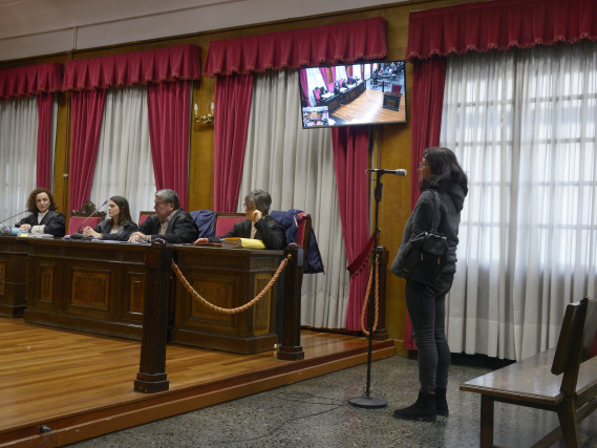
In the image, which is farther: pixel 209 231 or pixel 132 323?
pixel 209 231

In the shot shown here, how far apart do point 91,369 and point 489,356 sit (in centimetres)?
307

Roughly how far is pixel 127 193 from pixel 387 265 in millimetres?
3382

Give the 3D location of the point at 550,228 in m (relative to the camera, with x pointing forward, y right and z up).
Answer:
(5.16, 1.97, -0.03)

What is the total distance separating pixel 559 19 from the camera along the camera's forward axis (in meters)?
5.10

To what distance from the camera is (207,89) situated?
7.10 m

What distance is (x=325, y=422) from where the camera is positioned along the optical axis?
137 inches

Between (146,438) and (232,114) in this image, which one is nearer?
(146,438)

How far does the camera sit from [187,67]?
7.07 meters

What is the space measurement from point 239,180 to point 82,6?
3.33 m

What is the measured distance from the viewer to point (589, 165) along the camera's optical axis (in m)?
5.09

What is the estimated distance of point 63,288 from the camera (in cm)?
551

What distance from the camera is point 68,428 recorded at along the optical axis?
2.93 m

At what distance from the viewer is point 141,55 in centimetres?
747

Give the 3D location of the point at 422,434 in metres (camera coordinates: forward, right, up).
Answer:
(3.27, 0.61, -1.05)

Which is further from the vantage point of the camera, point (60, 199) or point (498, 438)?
point (60, 199)

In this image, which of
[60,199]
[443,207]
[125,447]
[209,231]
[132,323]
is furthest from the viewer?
[60,199]

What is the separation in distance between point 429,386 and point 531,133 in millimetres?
2669

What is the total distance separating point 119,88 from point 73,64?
739mm

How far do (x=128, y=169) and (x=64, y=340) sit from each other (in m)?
3.11

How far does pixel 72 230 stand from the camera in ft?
22.5

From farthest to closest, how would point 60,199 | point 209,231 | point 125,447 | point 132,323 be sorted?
point 60,199 → point 209,231 → point 132,323 → point 125,447

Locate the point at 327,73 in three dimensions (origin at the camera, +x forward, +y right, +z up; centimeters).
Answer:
(601, 27, 137)
